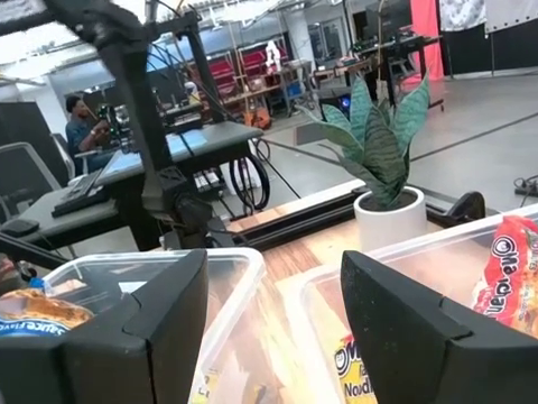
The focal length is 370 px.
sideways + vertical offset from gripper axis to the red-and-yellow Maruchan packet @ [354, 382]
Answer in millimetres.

Right by 61 mm, down by 126 mm.

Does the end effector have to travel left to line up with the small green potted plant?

Nope.

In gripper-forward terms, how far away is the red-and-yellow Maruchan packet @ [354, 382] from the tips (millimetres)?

Around 75 mm.

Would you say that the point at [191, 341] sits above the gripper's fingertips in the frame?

Nope.

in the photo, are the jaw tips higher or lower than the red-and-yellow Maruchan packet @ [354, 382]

Higher.

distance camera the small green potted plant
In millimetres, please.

Around 451 mm.

